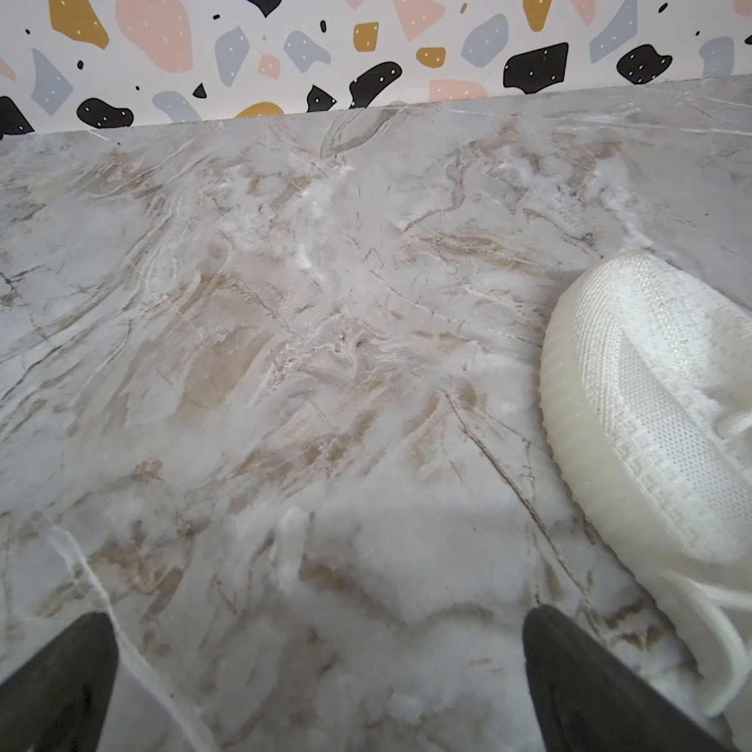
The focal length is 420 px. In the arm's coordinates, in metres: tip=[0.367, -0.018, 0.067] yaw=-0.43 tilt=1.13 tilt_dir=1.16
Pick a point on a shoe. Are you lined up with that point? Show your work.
Shoe: pixel (736, 489)
Going straight down, the gripper lands at: (323, 666)
Gap right in the image ≈ 0.125 m
Gap up in the image ≈ 0.037 m
Image right, in the arm's axes = (cos(yaw), sin(yaw)) = (cos(-0.43), sin(-0.43)) = (0.909, -0.417)
Image up, in the arm's axes = (-sin(yaw), cos(yaw)) = (0.417, 0.909)
Move = gap right * image right + gap up * image up = 0.125 * (0.909, -0.417) + 0.037 * (0.417, 0.909) = (0.129, -0.018) m
Goal = tip + move = (0.367, -0.018) + (0.129, -0.018) = (0.496, -0.036) m
Length of the move = sqrt(0.129^2 + (-0.018)^2) = 0.130 m
Lined up (within 0.02 m)? 0.130 >= 0.02, so no
